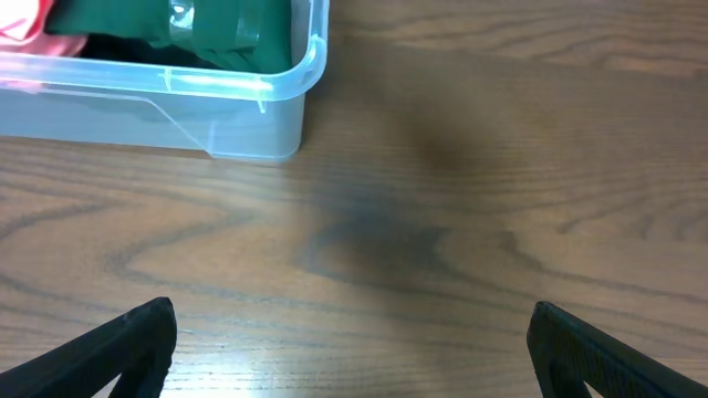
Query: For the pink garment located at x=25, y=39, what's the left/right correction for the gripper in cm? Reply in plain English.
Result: Lining my fingers up with the pink garment takes a sideways move of 16.2 cm to the left.
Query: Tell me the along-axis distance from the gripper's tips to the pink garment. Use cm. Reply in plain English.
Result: The approach-axis offset between the TCP and the pink garment is 12.0 cm.
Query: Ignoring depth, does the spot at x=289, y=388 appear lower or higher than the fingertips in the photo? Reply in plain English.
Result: In the photo, the spot at x=289, y=388 appears lower than the fingertips.
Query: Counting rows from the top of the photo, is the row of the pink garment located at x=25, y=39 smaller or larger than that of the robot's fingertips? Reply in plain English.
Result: The row number is smaller for the pink garment located at x=25, y=39.
